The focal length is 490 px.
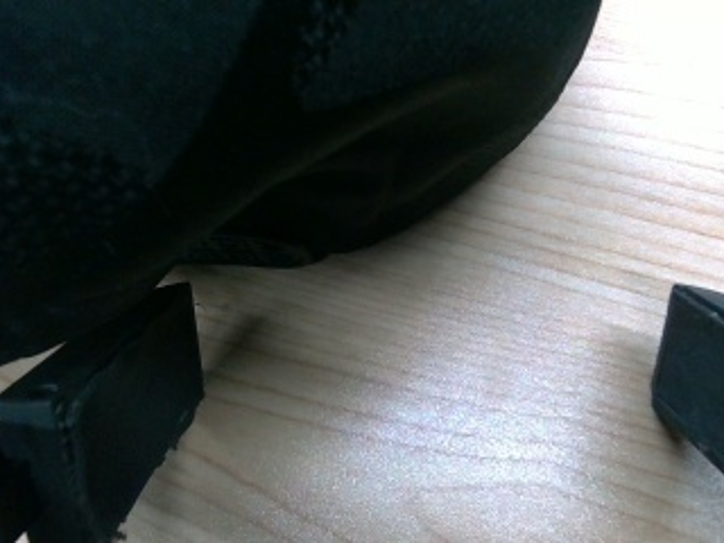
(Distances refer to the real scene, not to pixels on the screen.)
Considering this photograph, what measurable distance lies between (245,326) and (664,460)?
8.6 cm

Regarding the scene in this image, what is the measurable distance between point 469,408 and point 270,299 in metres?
0.048

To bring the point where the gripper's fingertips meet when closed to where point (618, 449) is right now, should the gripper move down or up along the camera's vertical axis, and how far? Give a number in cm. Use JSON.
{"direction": "down", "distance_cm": 2.5}

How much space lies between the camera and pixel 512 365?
9.6cm

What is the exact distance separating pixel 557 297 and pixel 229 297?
7.0 centimetres

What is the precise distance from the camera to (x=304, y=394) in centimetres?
9.9

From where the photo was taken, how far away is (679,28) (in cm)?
13.9

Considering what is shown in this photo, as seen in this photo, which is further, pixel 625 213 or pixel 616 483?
pixel 625 213

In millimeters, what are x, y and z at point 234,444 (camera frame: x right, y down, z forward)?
(-24, 33, 94)

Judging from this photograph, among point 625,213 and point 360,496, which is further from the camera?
point 625,213

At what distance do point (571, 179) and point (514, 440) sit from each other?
0.206 ft

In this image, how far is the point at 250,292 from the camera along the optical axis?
11.0 cm

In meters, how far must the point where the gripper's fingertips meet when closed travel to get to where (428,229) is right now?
0.018

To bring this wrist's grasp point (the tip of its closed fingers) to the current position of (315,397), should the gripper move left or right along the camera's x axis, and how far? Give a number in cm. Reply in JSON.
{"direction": "left", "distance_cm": 2.2}

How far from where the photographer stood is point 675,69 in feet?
0.431

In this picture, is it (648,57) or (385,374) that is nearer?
(385,374)

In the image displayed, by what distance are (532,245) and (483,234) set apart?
11 millimetres

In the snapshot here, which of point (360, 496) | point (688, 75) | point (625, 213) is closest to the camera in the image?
point (360, 496)

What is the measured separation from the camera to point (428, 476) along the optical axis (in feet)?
0.289

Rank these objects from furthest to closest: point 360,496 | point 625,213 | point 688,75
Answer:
1. point 688,75
2. point 625,213
3. point 360,496

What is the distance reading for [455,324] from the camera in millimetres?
101

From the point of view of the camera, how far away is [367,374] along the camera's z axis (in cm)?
9.8

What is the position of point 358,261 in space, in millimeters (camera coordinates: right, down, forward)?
(-1, -2, 111)

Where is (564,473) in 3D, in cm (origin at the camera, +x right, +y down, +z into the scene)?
(3.6, 3.6, 8.6)

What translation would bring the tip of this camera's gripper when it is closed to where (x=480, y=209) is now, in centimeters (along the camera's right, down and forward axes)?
(1.4, -2.3, 0.1)

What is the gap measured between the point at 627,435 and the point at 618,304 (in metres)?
0.026

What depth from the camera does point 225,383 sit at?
99 mm
